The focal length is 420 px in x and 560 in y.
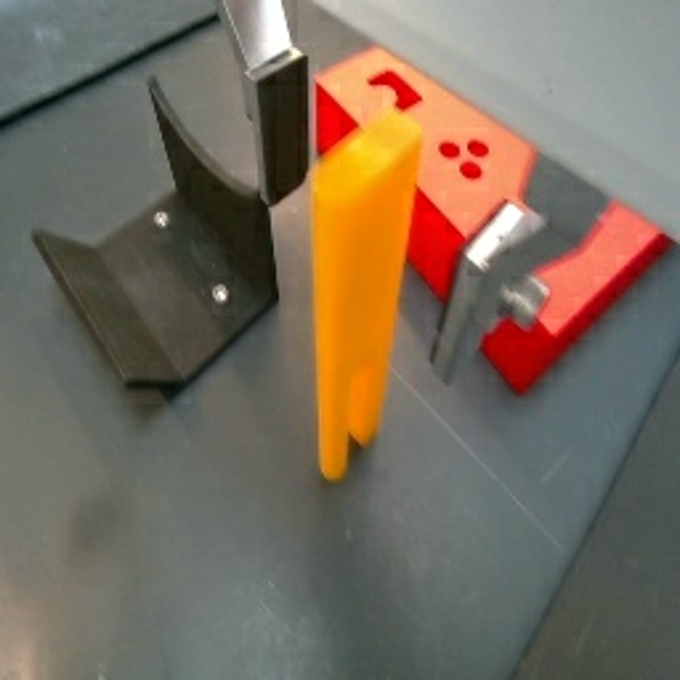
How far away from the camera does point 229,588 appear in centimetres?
20.9

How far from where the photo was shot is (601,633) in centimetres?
17.9

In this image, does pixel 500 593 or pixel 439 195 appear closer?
pixel 500 593

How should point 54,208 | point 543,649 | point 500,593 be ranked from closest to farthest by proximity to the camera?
point 543,649, point 500,593, point 54,208

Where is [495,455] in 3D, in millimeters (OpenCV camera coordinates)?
(95, 49, 242)

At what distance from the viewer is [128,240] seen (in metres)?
0.30

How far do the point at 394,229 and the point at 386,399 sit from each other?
129 millimetres

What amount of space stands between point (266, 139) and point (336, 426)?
9.9cm

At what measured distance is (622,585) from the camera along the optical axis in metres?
0.19

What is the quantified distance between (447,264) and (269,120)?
161mm

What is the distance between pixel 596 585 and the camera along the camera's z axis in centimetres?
19.4

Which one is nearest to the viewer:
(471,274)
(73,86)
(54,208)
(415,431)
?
(471,274)

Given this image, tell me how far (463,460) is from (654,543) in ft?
0.30

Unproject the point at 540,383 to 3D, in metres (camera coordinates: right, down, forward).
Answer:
(0.133, 0.020, 0.264)

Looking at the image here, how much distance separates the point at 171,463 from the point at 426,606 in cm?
15.0

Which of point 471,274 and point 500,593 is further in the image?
point 500,593

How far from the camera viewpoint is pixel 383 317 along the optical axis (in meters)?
0.17

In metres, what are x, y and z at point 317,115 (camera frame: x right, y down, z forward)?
(-0.012, -0.140, 0.341)

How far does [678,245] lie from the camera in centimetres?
31.8

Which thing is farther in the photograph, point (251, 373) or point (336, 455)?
point (251, 373)

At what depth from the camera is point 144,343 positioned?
254 mm

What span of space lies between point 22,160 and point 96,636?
1.024 feet

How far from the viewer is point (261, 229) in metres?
0.25
